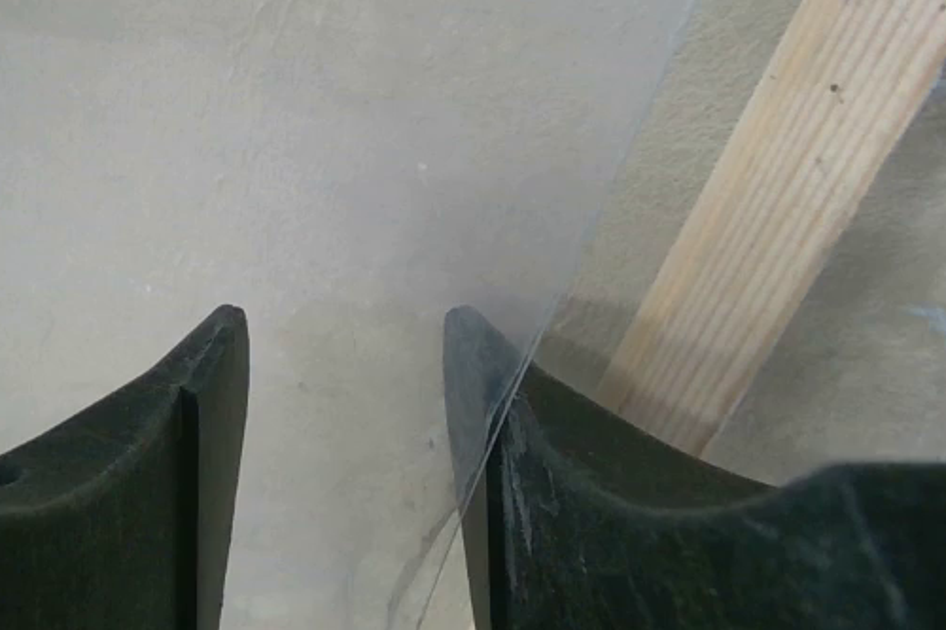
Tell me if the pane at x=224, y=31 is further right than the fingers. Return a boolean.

False

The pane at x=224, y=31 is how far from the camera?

184 millimetres.

